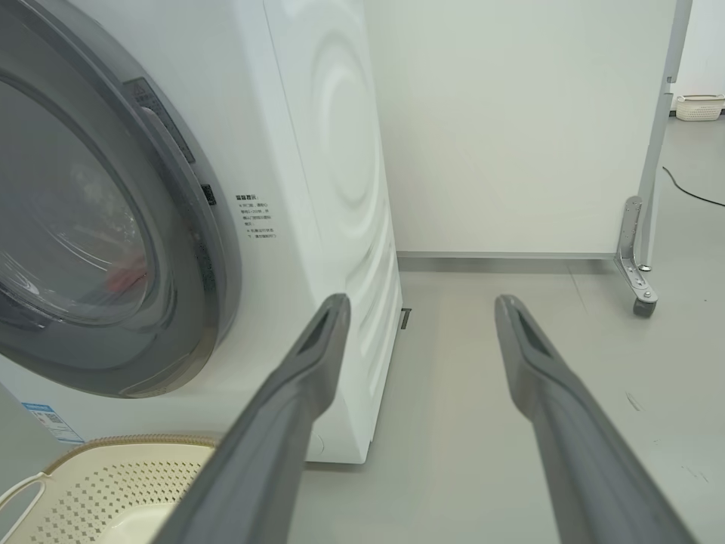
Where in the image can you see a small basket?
[694, 107]

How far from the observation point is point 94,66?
0.309 metres

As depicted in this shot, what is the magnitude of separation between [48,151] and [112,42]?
14.5cm

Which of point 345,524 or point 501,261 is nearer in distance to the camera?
point 345,524

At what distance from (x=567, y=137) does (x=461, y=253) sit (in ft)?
1.231

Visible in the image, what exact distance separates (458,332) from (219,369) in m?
0.545

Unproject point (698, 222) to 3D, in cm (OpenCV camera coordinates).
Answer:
(112.2, -17.3, 109.7)

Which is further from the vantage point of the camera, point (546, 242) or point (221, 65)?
point (546, 242)

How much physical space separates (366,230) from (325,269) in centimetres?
20.9

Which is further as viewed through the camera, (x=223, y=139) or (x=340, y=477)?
(x=340, y=477)

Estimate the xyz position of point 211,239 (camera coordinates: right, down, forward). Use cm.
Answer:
(-13.9, -2.9, 36.2)

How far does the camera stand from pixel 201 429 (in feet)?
1.926

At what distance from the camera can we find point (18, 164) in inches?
16.43

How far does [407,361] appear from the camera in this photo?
2.630 ft

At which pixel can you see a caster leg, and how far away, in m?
(638, 279), 0.796 m

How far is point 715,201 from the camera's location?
121.0 centimetres

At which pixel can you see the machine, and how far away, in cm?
(331, 189), 47.7 cm

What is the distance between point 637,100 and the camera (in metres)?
0.737

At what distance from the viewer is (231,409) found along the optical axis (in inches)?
21.39

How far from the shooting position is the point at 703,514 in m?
0.407
